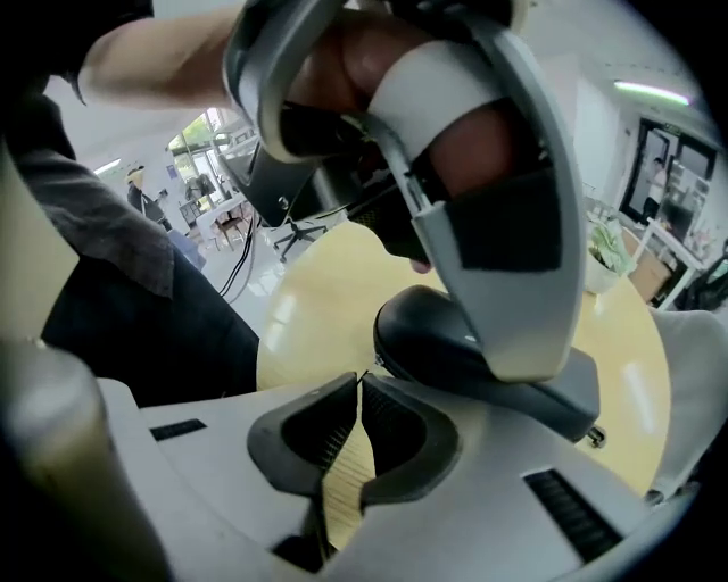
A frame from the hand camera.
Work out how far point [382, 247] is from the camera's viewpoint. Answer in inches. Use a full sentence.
The depth of point [382, 247] is 10.5 inches.
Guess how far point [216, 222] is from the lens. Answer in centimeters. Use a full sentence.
From the lens, point [216, 222] is about 216.9 centimeters away.
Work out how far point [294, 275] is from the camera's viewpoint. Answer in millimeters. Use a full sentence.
Point [294, 275] sits 261 millimeters from the camera.
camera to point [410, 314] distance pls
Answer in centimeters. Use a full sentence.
Point [410, 314] has a depth from the camera of 10.7 centimeters.
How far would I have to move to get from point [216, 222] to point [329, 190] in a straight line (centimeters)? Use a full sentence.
The direct distance between point [216, 222] and point [329, 190] works out to 329.0 centimeters.
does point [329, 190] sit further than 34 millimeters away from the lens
Yes
